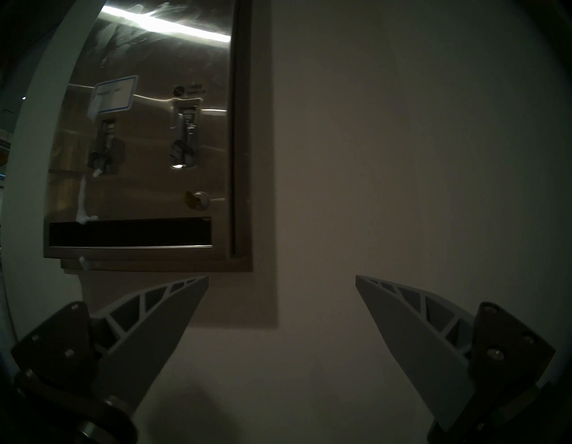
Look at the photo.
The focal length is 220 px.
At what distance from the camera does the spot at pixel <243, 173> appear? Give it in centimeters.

29 centimeters

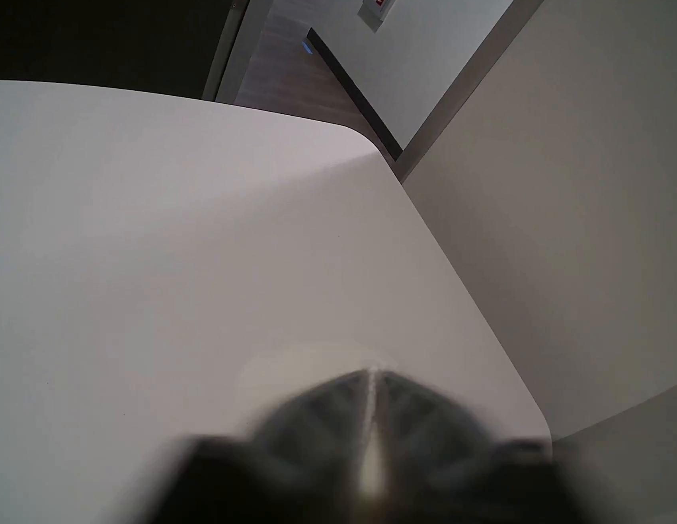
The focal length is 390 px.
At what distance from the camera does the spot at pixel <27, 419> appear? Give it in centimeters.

18 centimeters

